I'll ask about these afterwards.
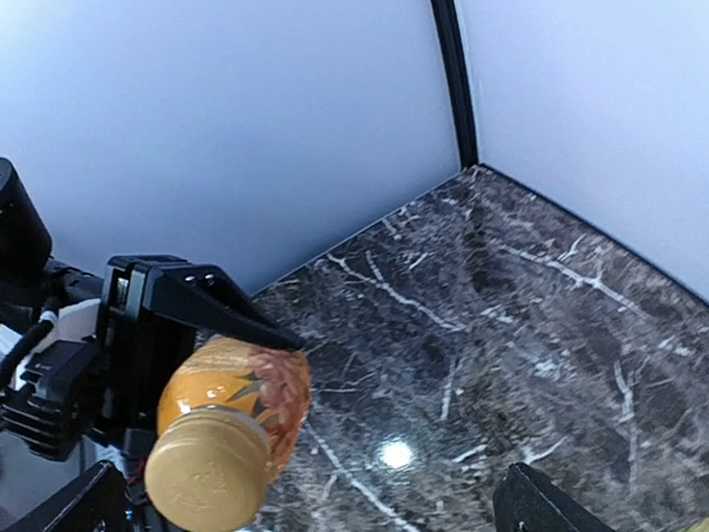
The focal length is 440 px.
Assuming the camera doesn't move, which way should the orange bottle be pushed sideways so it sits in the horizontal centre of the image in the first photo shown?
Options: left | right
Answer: right
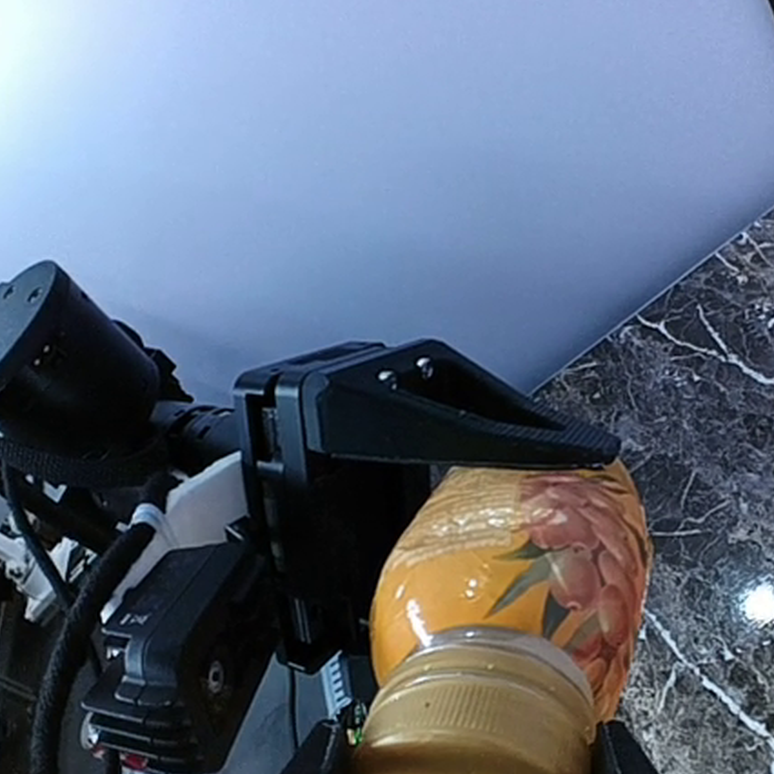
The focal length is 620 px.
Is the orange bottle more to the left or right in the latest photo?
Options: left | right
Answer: right
